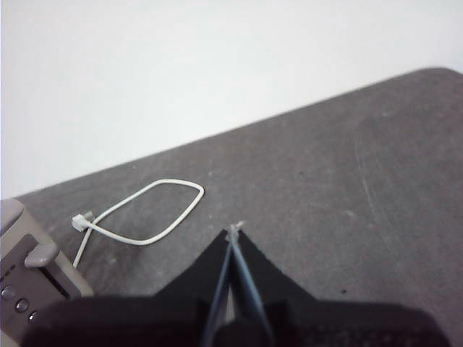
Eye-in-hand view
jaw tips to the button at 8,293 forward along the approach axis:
13.8 cm.
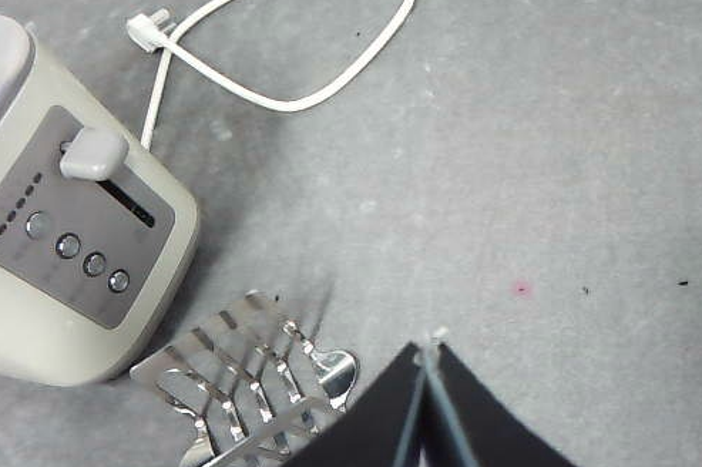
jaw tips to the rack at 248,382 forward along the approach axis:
21.0 cm.
